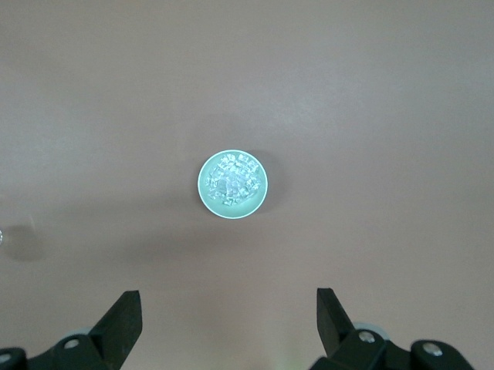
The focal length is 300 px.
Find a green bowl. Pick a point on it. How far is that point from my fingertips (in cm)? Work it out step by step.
Where the fingertips would meet: at (229, 294), depth: about 16.4 cm
Green bowl: at (237, 211), depth: about 59.9 cm
Ahead = object depth - fingertip depth = 59.9 - 16.4 = 43.5 cm
Right of the fingertips: about -1.2 cm
Down from the fingertips: about -0.9 cm
Straight-line distance = sqrt(ahead^2 + right^2 + down^2) = sqrt(43.5^2 + (-1.2)^2 + (-0.9)^2) = 43.5 cm
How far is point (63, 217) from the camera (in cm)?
64.0
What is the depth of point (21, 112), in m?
0.608
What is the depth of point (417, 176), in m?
0.621
